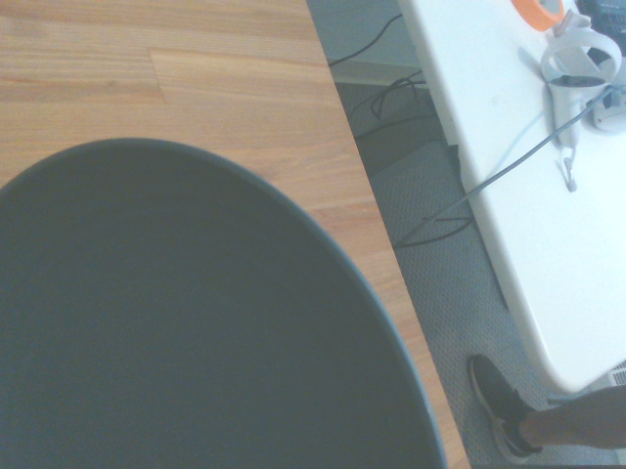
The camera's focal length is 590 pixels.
Say the depth of point (596, 116). Answer in centimetres. No need to be exact. Say it as you would aloud.
=> eighty-one centimetres
Point (327, 42) is how far from the camera, in centimetres? No need to be exact. Say it as you would aloud.
=> one hundred fifty centimetres
For this image, is the camera closer to point (513, 387) or not, when compared with point (536, 93)? Write 1 for yes and 0 for no.
=> 0
Camera-wise, point (513, 138) or point (449, 342), which is closer?
=> point (513, 138)
What's the depth to point (488, 71), in centimetres? No need to be exact. Say it as you would aloud.
=> seventy-one centimetres
Say how far point (449, 342) is from point (488, 71). Answer in centimetres. No need to be exact. Say it as you would aloud.
=> one hundred twelve centimetres
